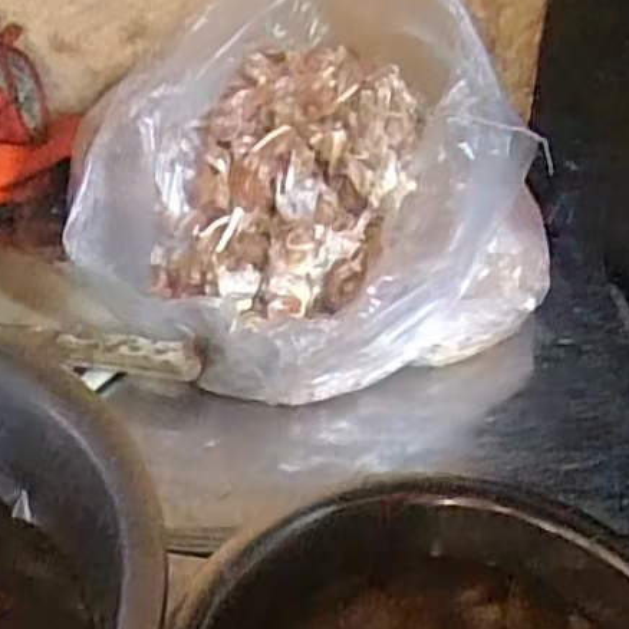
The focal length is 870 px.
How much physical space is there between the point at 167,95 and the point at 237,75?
13.8cm

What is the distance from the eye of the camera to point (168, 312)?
72.5 cm

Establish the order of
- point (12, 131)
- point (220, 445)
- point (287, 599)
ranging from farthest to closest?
point (12, 131), point (220, 445), point (287, 599)

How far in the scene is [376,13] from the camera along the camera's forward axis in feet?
2.543

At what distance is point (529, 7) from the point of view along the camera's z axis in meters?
0.973

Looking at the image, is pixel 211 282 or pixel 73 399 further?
pixel 211 282

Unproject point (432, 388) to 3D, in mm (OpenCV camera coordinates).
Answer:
(105, 65, 772)

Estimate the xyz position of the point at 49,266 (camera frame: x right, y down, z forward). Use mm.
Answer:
(-271, -49, 893)

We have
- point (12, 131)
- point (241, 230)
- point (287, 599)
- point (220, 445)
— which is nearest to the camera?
point (287, 599)

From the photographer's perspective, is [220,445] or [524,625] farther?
[220,445]

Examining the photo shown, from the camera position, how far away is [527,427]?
72.4cm

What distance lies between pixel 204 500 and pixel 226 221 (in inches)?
10.02

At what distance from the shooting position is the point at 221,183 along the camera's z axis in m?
0.776

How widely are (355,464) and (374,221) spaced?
0.212 m

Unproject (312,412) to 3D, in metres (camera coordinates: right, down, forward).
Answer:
(-0.002, 0.083, 0.737)

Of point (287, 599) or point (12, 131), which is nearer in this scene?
point (287, 599)

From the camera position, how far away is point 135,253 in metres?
0.762

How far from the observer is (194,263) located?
30.36 inches

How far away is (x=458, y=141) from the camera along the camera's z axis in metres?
0.740

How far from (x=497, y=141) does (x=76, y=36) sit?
1.736 ft

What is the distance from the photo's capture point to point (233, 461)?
693mm

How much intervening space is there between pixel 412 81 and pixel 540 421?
1.076ft

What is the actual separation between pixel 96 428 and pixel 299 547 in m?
0.136
